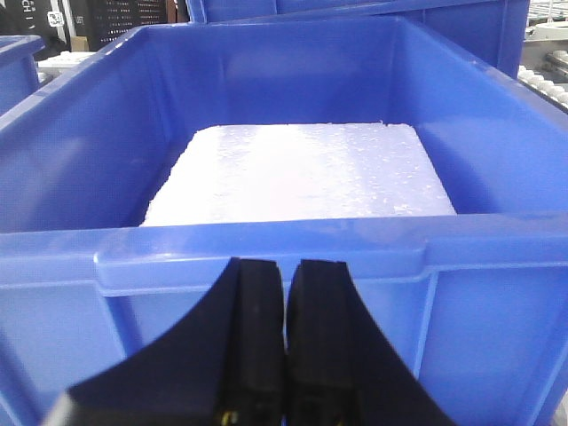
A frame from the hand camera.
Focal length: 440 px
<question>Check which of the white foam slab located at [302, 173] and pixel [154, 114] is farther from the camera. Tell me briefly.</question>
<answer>That's pixel [154, 114].</answer>
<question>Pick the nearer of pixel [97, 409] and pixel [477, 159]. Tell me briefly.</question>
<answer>Pixel [97, 409] is nearer.</answer>
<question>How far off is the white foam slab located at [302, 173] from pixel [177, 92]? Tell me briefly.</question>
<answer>Around 0.289 m, point to point.</answer>
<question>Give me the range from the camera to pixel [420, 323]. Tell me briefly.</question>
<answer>About 0.200 m.</answer>
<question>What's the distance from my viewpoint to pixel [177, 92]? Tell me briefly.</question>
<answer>That's 0.609 m.</answer>
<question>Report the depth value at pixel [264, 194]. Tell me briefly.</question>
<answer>0.370 m.</answer>
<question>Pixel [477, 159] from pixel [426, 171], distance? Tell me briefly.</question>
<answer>That's roughly 0.055 m.</answer>
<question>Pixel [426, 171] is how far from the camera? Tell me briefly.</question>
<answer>That's 0.389 m.</answer>
